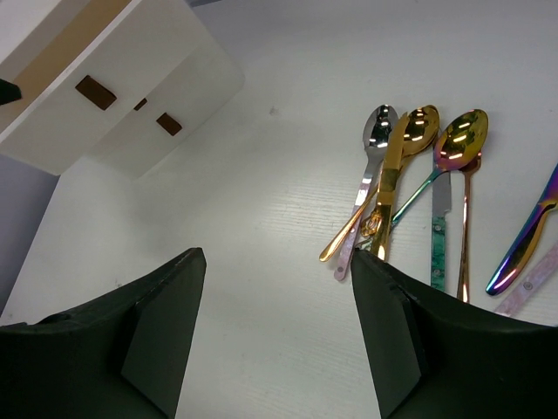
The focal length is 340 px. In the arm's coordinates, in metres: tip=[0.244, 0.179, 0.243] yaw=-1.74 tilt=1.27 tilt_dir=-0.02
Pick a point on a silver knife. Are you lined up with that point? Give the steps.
Silver knife: at (442, 183)
Spot straight below the gripper: (381, 308)
Error right in the image ≈ 0.077 m
Error up in the image ≈ 0.124 m
Image right, in the arm's axes = (cos(yaw), sin(yaw)) = (cos(-1.74), sin(-1.74)) = (-0.168, -0.986)
Image up, in the arm's axes = (-sin(yaw), cos(yaw)) = (0.986, -0.168)
Move = error right × image right + error up × image up = 0.077 × (-0.168, -0.986) + 0.124 × (0.986, -0.168) = (0.109, -0.097) m
Target = tip + move = (0.244, 0.179) + (0.109, -0.097) = (0.353, 0.082) m
Distance to move = √(0.109² + (-0.097)²) = 0.146 m
Lined up (within 0.02 m)? 0.146 ≥ 0.02, so no
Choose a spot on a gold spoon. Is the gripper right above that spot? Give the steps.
Gold spoon: at (423, 127)
Spot straight below the gripper: (381, 308)
Error right in the image ≈ 0.070 m
Error up in the image ≈ 0.185 m
Image right, in the arm's axes = (cos(yaw), sin(yaw)) = (cos(-1.74), sin(-1.74)) = (-0.168, -0.986)
Image up, in the arm's axes = (-sin(yaw), cos(yaw)) = (0.986, -0.168)
Move = error right × image right + error up × image up = 0.070 × (-0.168, -0.986) + 0.185 × (0.986, -0.168) = (0.171, -0.100) m
Target = tip + move = (0.244, 0.179) + (0.171, -0.100) = (0.415, 0.079) m
Distance to move = √(0.171² + (-0.100)²) = 0.198 m
Lined up (within 0.02 m)? 0.198 ≥ 0.02, so no
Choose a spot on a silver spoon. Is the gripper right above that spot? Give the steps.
Silver spoon: at (382, 120)
Spot straight below the gripper: (381, 308)
Error right in the image ≈ 0.028 m
Error up in the image ≈ 0.206 m
Image right, in the arm's axes = (cos(yaw), sin(yaw)) = (cos(-1.74), sin(-1.74)) = (-0.168, -0.986)
Image up, in the arm's axes = (-sin(yaw), cos(yaw)) = (0.986, -0.168)
Move = error right × image right + error up × image up = 0.028 × (-0.168, -0.986) + 0.206 × (0.986, -0.168) = (0.198, -0.062) m
Target = tip + move = (0.244, 0.179) + (0.198, -0.062) = (0.442, 0.117) m
Distance to move = √(0.198² + (-0.062)²) = 0.207 m
Lined up (within 0.02 m)? 0.207 ≥ 0.02, so no
